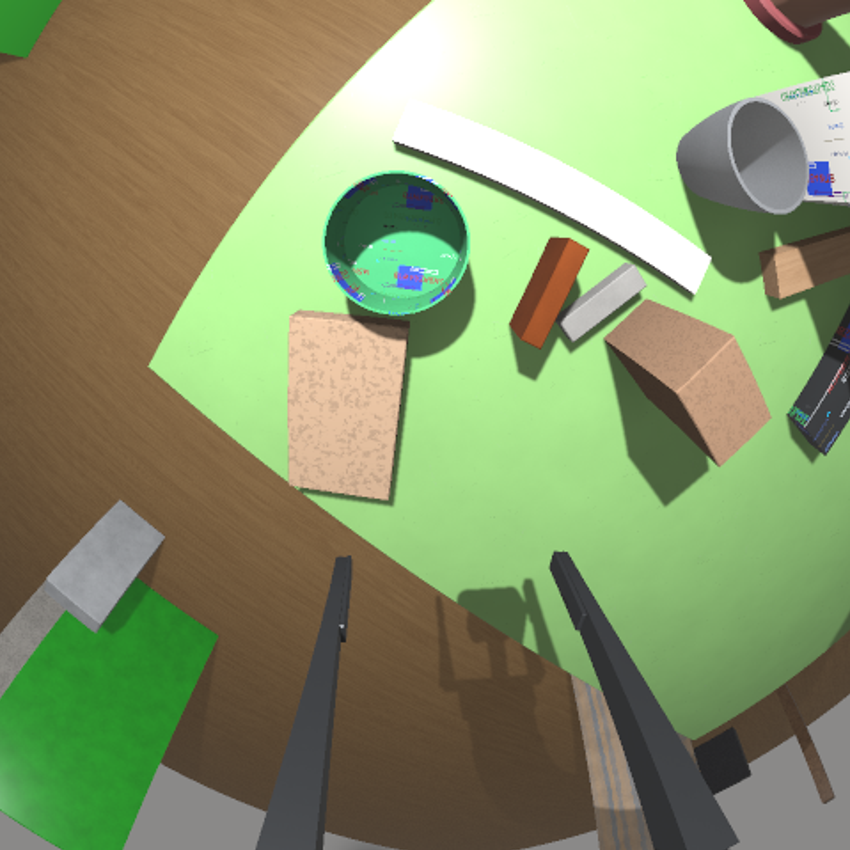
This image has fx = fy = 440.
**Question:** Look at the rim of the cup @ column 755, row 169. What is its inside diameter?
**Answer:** 2.5in

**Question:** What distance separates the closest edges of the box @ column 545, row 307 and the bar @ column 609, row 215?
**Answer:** 0.7in

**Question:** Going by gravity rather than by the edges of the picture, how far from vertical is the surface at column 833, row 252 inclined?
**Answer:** 90 deg

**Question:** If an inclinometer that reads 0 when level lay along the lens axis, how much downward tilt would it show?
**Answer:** 65 deg

